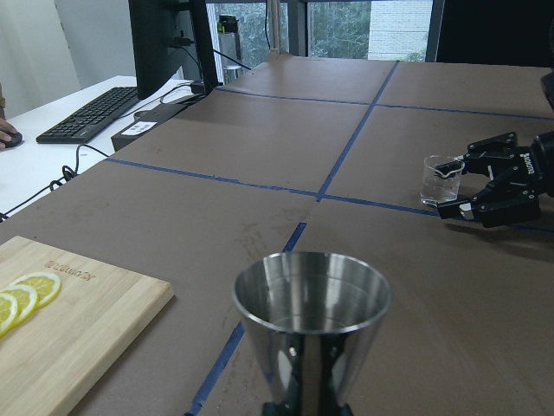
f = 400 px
Q: Which is more close to camera, the spot at (318, 353) or the spot at (505, 178)?
A: The spot at (318, 353).
Q: Let me know the depth of the spot at (93, 322).
A: 37 cm.
Q: So how much further back is the spot at (298, 59) than the spot at (428, 360), then?
A: 92 cm.
Q: If I'm looking through this camera, how far away is the spot at (73, 117)?
A: 115 cm.
Q: What's the depth of the spot at (311, 114) in this frame?
A: 85 cm.
Q: How far is it from the spot at (298, 59) over to the spot at (311, 114)?
A: 49 cm.
